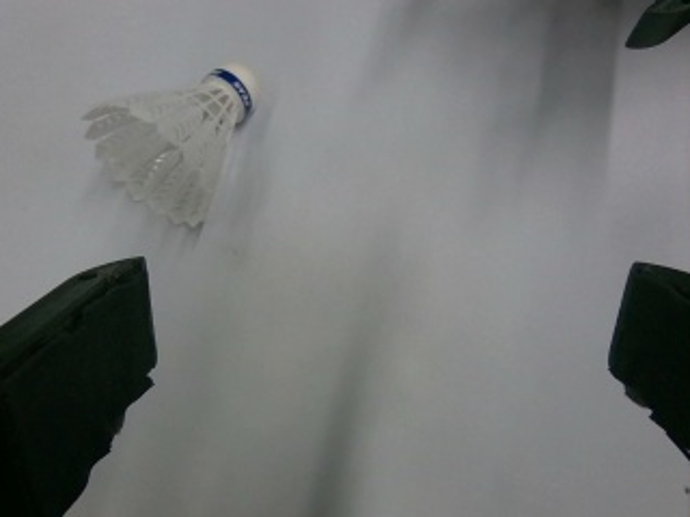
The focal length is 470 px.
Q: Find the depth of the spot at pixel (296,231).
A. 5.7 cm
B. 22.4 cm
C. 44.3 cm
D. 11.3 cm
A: B
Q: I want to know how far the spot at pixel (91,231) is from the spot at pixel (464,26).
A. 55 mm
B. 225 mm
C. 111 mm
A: B
